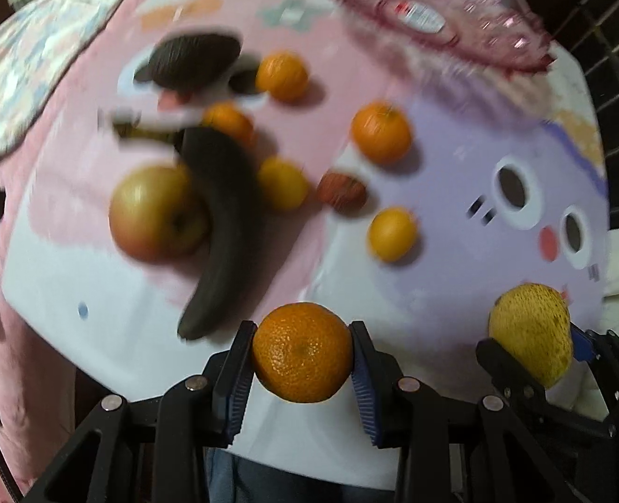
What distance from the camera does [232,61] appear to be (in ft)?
0.627

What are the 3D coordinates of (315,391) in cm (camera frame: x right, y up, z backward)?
(0.2, -4.9, -9.2)

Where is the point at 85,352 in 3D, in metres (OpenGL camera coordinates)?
(-0.182, -0.082, -0.172)

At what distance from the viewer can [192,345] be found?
177 mm

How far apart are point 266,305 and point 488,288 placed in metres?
0.163

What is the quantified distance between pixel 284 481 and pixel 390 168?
0.295 metres

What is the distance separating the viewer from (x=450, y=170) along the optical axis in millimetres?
195

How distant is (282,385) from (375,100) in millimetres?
206

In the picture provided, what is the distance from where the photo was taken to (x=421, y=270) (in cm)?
18.7

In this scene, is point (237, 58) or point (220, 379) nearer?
point (220, 379)

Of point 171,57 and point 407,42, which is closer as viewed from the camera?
point 171,57

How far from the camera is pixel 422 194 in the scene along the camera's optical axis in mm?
192

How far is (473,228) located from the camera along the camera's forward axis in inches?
7.53

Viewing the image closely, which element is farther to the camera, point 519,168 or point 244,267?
point 519,168

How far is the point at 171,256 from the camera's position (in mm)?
146

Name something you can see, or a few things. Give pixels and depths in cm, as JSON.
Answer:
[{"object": "avocado", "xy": [192, 57], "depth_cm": 15.8}, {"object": "blackened banana", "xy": [225, 221], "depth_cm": 13.9}, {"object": "apple", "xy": [155, 216], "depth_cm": 12.8}, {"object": "small red fruit", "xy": [342, 191], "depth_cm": 16.5}, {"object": "mandarin", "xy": [302, 352], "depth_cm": 9.3}]

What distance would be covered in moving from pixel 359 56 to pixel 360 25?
49mm

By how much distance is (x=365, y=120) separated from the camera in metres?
0.162
